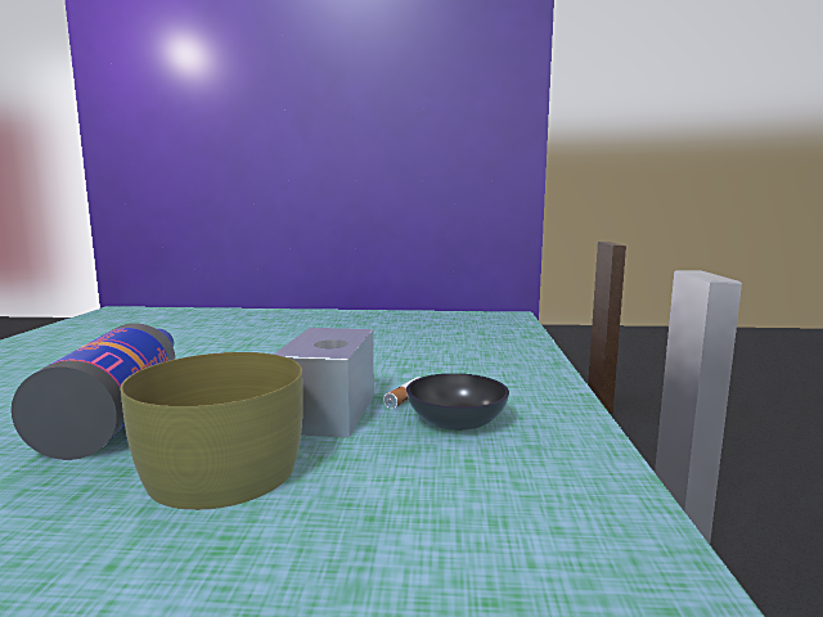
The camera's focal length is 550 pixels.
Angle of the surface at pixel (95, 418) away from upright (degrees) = 0
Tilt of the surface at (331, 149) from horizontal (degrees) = 90
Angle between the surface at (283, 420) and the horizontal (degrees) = 88
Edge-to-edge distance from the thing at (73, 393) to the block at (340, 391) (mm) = 101
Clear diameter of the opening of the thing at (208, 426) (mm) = 107
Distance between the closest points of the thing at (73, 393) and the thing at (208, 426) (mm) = 26
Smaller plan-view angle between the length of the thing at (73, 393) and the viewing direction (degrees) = 6
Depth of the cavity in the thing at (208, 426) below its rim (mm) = 60
